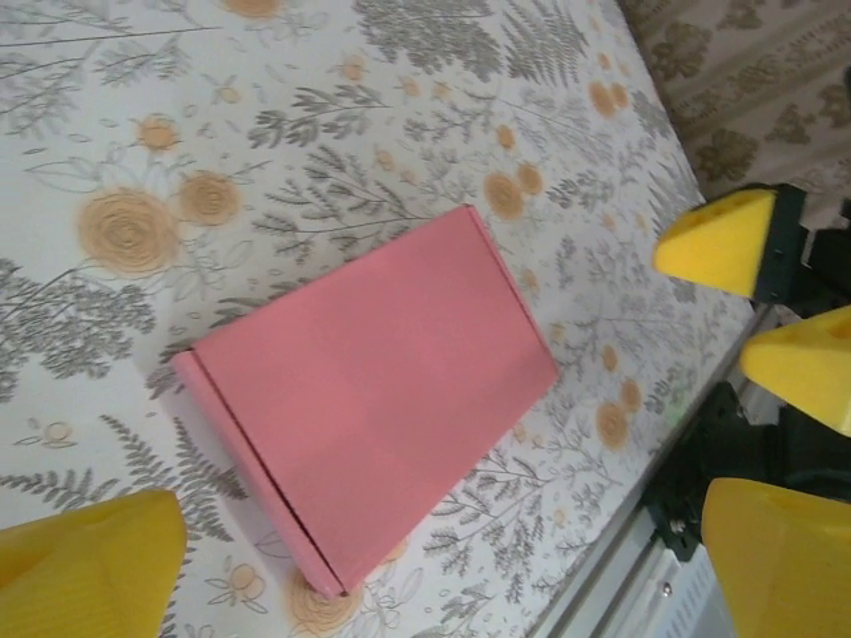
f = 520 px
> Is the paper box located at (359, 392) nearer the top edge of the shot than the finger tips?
Yes
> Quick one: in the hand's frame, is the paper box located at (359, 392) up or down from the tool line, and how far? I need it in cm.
down: 7.3
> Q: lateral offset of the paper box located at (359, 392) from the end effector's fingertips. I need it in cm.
left: 3.7
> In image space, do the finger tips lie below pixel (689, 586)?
No
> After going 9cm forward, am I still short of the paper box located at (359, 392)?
Yes
